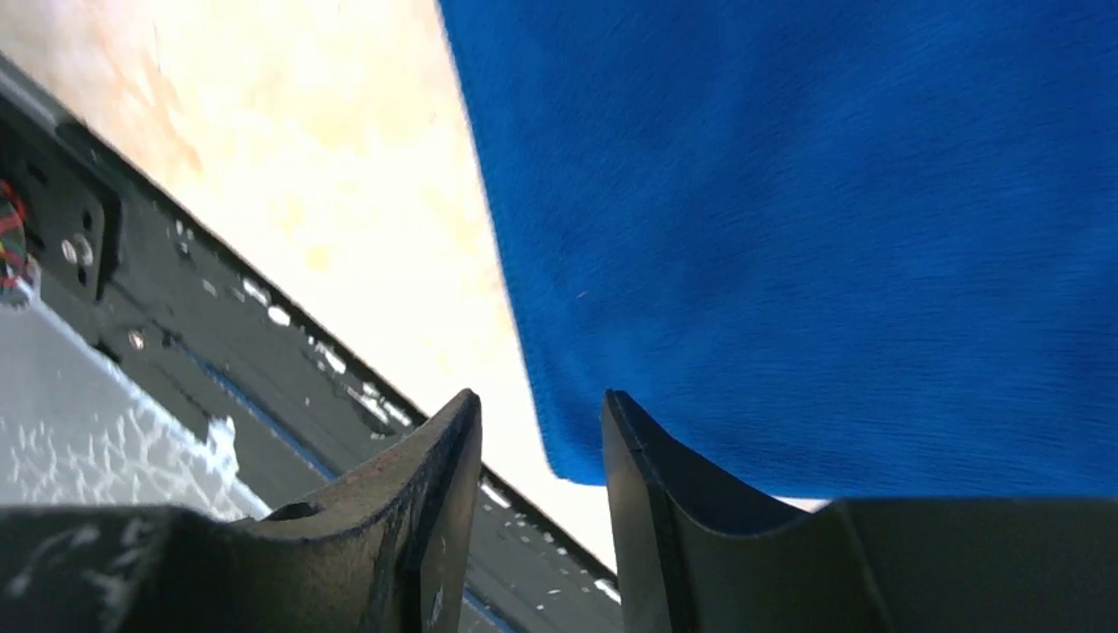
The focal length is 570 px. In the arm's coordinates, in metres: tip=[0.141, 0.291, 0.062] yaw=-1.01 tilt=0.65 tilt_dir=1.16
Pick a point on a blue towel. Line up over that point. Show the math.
Blue towel: pixel (802, 181)
Going straight down, the gripper lands at: (597, 343)
Error right in the image ≈ 0.055 m
Error up in the image ≈ 0.055 m
Image right, in the arm's axes = (cos(yaw), sin(yaw)) = (cos(-1.01), sin(-1.01)) = (0.532, -0.847)
Image up, in the arm's axes = (-sin(yaw), cos(yaw)) = (0.847, 0.532)
Move = error right × image right + error up × image up = 0.055 × (0.532, -0.847) + 0.055 × (0.847, 0.532) = (0.076, -0.017) m
Goal = tip + move = (0.141, 0.291) + (0.076, -0.017) = (0.217, 0.274) m
Length of the move = √(0.076² + (-0.017)²) = 0.078 m
Lined up already (within 0.02 m)? 0.078 ≥ 0.02, so no
